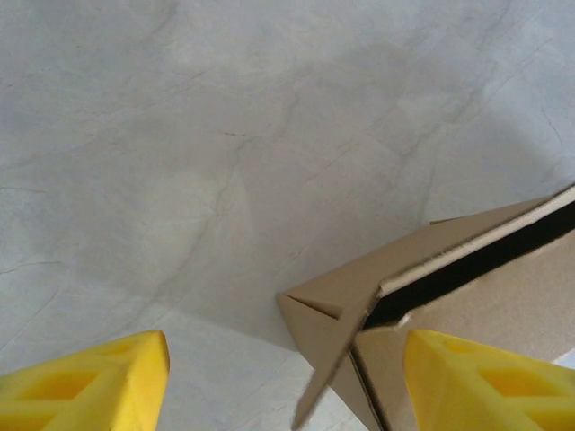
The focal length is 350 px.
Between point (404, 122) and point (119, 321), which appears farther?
point (404, 122)

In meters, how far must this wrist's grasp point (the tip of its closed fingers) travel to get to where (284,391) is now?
0.204

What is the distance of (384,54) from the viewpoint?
1.095 ft

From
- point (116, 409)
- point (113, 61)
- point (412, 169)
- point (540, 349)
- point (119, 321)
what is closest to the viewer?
point (116, 409)

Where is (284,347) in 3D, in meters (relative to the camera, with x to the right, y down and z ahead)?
(0.002, 0.102, 0.276)

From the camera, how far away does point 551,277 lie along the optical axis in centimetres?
14.9

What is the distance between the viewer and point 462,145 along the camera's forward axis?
0.334 meters

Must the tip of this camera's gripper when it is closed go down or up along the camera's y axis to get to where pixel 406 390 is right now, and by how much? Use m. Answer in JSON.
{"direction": "down", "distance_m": 0.030}

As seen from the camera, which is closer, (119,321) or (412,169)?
(119,321)

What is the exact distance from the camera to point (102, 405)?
0.205 feet

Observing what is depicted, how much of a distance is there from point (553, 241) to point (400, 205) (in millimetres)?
164

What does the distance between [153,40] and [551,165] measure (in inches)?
15.51

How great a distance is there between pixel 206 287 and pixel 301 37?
0.237 metres

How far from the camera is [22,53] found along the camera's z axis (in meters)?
0.274

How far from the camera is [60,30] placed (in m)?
0.282

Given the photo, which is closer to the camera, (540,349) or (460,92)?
(540,349)

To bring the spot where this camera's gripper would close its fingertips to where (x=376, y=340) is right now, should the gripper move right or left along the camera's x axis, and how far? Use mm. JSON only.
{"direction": "right", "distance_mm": 35}

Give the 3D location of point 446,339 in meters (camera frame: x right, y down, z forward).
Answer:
(0.039, 0.029, 0.082)

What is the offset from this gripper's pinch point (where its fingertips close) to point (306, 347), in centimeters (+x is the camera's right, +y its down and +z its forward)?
(1.6, 5.3, 14.5)

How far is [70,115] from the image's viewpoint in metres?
0.274

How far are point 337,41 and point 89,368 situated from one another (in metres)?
0.333

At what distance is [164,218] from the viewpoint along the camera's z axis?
275 mm

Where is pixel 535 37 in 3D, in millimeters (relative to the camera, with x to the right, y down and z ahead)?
(269, -191, 371)

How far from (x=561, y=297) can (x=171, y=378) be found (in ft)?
0.801

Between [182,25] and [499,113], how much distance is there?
312 millimetres

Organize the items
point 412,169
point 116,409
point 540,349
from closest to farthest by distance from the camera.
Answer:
1. point 116,409
2. point 540,349
3. point 412,169

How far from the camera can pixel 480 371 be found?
7.0 cm
